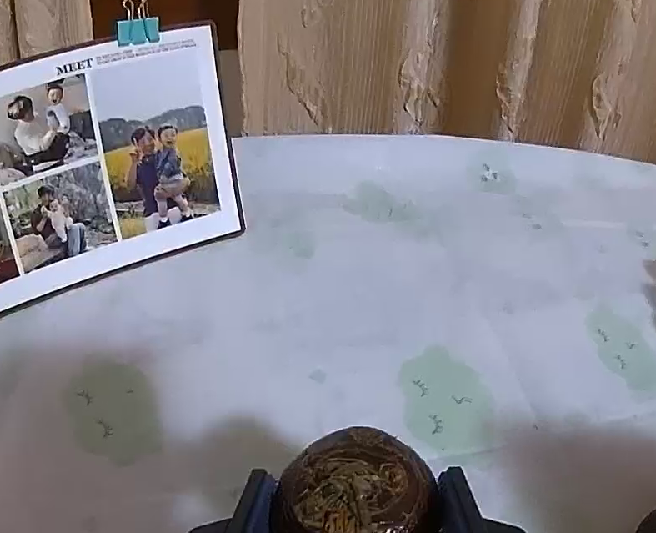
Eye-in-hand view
Input: Pick the nearer of point x=588, y=76 and point x=317, y=212.
Output: point x=317, y=212
Input: Is it the case that point x=348, y=359 is closer to the camera than point x=254, y=420? True or false?
Output: false
Input: Tell me how far it is between point x=317, y=212 and point x=588, y=76.
Output: approximately 20.2 inches
Input: Give me the range from the camera to point x=614, y=67.
Output: approximately 23.5 inches
Input: How much deeper does point x=264, y=304 sit in the image than point x=617, y=475?
Output: approximately 3.6 inches
Input: Tell me the distance between point x=348, y=359 and point x=264, y=304.
Output: approximately 2.4 inches
